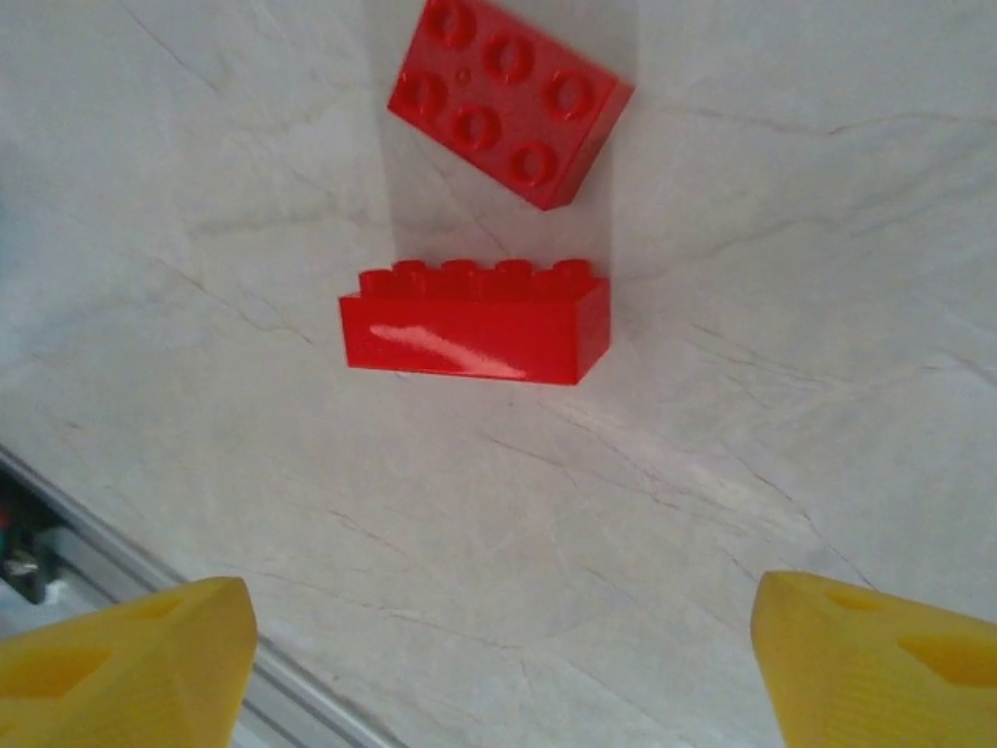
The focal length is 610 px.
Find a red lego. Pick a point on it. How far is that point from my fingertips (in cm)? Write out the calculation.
Where the fingertips would meet: pixel (500, 607), depth ≈ 9.3 cm
Red lego: pixel (489, 86), depth ≈ 13.5 cm
Forward = object depth − fingertip depth = 13.5 − 9.3 = 4.2 cm
Right of the fingertips ≈ -0.2 cm
Down from the fingertips ≈ -9.9 cm
Straight-line distance = √(forward² + right² + down²) = √(4.2² + (-0.2)² + (-9.9)²) = 10.8 cm
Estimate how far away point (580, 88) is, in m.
0.126
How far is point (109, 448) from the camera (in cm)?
27.7
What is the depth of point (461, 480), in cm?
20.0
